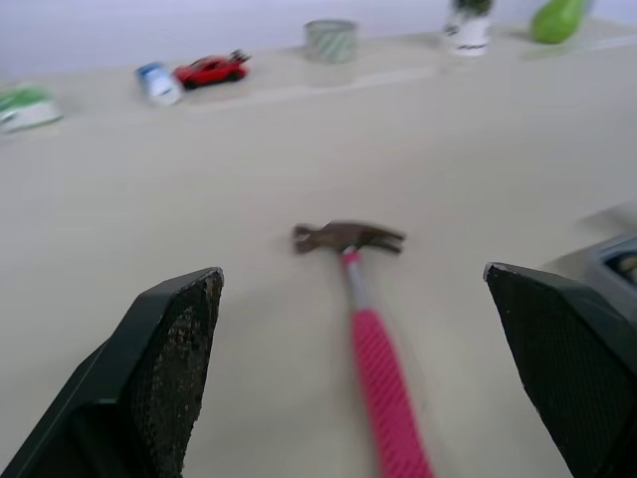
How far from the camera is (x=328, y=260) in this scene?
247 millimetres

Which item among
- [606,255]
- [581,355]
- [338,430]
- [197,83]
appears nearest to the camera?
[581,355]

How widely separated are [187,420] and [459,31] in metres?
0.717

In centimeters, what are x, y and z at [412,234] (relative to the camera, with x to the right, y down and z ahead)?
(6.2, -0.3, 26.8)

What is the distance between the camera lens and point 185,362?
75 mm

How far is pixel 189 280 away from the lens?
0.086 meters

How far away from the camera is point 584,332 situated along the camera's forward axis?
6.7 centimetres

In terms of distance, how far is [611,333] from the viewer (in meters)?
0.064

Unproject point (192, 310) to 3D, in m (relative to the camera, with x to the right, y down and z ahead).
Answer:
(-0.027, 0.015, 0.082)

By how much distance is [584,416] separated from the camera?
0.219 feet

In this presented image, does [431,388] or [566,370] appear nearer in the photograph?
[566,370]

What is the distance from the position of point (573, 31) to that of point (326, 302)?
0.763m

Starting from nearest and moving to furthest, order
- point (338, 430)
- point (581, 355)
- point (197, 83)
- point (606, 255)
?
1. point (581, 355)
2. point (338, 430)
3. point (606, 255)
4. point (197, 83)

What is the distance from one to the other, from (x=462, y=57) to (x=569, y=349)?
2.248ft

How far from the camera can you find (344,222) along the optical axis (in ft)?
0.876

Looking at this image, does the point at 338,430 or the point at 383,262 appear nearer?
the point at 338,430

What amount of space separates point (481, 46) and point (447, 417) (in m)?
0.659

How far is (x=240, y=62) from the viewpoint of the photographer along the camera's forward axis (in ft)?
1.745

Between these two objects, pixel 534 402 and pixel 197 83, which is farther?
pixel 197 83

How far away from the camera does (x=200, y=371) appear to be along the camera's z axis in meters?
0.084

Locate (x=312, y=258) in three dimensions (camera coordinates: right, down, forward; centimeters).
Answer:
(-0.6, 1.2, 24.8)

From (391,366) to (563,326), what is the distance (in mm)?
111

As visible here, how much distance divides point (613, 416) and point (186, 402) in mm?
73
